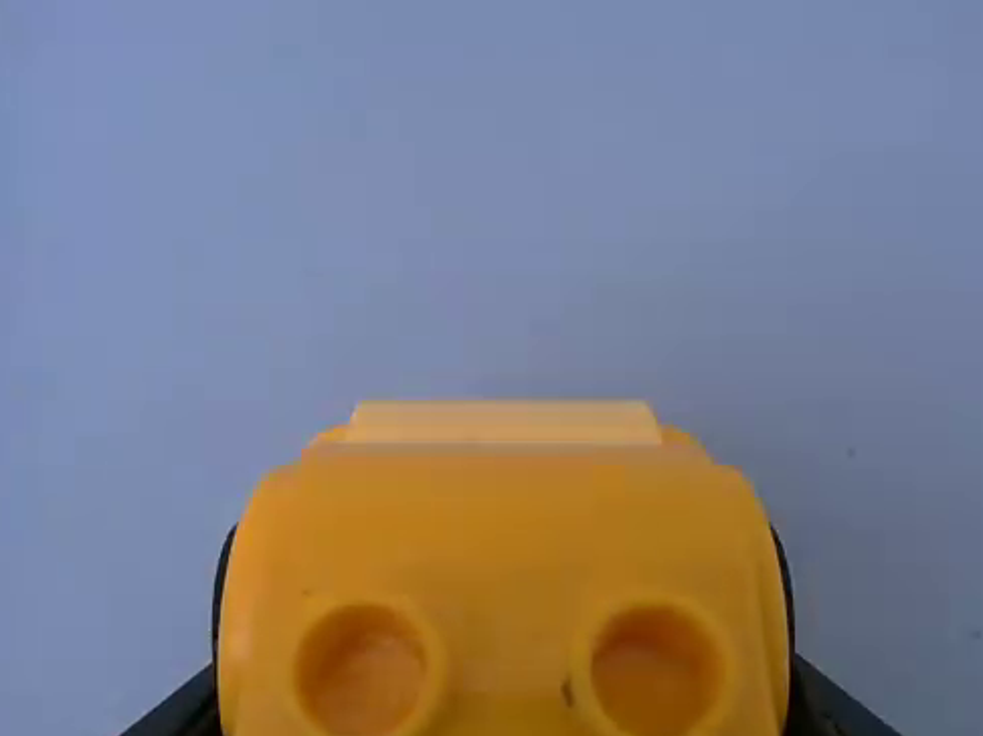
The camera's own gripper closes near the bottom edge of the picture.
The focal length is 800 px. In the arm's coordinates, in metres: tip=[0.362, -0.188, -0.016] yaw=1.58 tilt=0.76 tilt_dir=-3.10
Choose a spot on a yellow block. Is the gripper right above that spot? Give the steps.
Yellow block: at (506, 563)
Where the gripper would land: (503, 700)
Error right in the image ~ 0.001 m
Error up in the image ~ 0.013 m
Image right, in the arm's axes = (cos(yaw), sin(yaw)) = (cos(1.58), sin(1.58)) = (-0.009, 1.000)
Image up, in the arm's axes = (-sin(yaw), cos(yaw)) = (-1.000, -0.009)
Move = error right * image right + error up * image up = 0.001 * (-0.009, 1.000) + 0.013 * (-1.000, -0.009) = (-0.013, 0.001) m
Target = tip + move = (0.362, -0.188) + (-0.013, 0.001) = (0.349, -0.187) m
Length of the move = sqrt((-0.013)**2 + 0.001**2) = 0.013 m
Lined up (within 0.02 m)? 0.013 < 0.02, so yes
